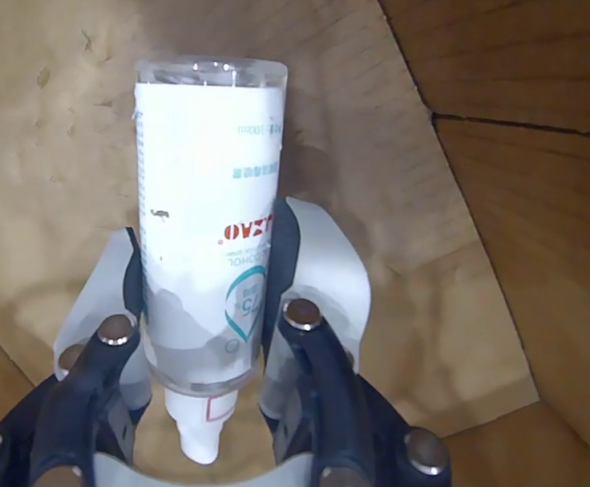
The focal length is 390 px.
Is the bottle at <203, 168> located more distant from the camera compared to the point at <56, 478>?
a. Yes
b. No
a. Yes
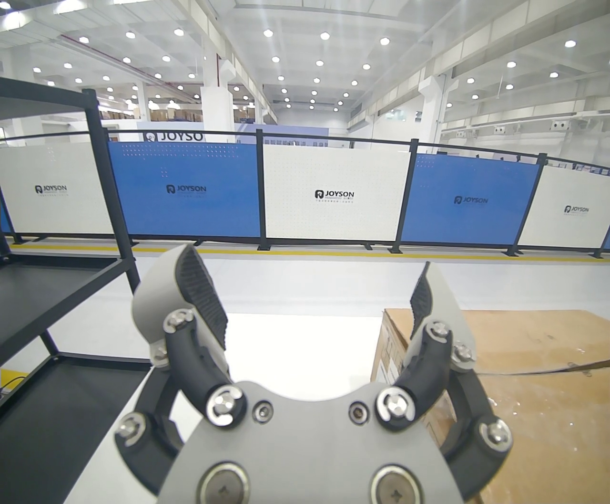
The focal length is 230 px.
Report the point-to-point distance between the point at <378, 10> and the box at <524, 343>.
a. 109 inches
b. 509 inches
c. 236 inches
c. 236 inches
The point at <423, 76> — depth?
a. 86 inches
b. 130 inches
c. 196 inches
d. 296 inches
c. 196 inches
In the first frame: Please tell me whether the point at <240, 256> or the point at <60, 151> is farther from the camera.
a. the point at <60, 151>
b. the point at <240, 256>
a. the point at <60, 151>
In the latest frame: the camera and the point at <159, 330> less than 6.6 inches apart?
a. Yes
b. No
a. Yes
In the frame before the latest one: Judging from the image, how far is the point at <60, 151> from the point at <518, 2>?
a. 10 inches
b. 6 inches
b. 6 inches
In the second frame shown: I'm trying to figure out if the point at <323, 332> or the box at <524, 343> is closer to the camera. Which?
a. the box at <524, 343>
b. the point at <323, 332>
a. the box at <524, 343>
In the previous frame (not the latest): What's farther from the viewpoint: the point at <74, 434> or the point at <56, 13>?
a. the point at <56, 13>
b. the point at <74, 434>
a. the point at <56, 13>
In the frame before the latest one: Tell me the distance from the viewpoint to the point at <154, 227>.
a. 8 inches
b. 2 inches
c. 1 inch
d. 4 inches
d. 4 inches
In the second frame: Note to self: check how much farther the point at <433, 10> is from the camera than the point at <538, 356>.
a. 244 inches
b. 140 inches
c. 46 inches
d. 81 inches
b. 140 inches
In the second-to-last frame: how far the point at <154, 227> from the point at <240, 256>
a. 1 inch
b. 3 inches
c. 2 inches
a. 1 inch
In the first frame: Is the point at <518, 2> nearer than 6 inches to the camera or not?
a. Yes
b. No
a. Yes
